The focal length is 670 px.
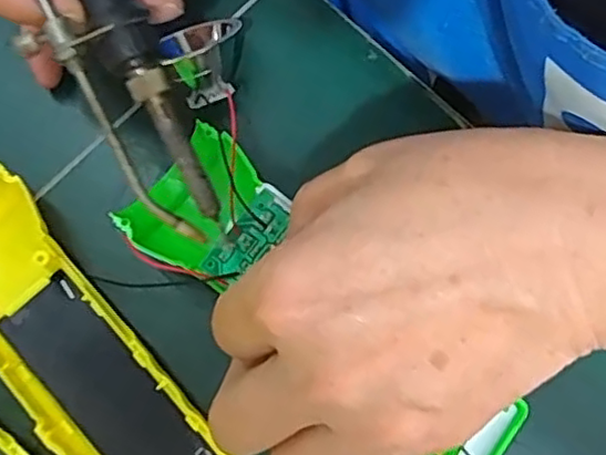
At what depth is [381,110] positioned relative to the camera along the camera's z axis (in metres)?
0.283

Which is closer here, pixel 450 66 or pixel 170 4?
pixel 170 4

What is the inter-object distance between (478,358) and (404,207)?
0.041 meters

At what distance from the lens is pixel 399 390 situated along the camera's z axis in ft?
0.573

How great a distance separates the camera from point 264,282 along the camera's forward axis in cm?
17.7

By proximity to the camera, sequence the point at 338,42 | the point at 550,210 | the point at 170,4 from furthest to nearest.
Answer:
1. the point at 338,42
2. the point at 170,4
3. the point at 550,210

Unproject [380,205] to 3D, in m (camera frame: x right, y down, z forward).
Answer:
(0.020, -0.006, 0.171)

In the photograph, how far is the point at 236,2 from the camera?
29.3 cm

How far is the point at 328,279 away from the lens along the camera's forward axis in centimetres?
17.0

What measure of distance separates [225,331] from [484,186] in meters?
0.091

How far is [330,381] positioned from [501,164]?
0.069 m

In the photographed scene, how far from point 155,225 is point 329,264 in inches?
4.60

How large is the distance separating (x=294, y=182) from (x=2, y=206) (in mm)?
117

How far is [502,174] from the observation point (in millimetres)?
161

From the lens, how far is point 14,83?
286 mm

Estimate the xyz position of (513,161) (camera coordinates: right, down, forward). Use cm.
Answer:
(5.2, -1.7, 16.1)

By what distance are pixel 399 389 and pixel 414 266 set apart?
0.106 ft

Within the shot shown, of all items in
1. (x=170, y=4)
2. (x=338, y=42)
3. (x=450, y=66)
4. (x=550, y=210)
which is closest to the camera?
(x=550, y=210)

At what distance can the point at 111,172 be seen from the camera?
28.5 cm

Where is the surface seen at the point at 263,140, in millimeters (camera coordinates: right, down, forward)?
(-16, -38, 281)

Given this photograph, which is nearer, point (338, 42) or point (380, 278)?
point (380, 278)

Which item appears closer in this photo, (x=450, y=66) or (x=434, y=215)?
(x=434, y=215)

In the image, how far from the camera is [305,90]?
285mm
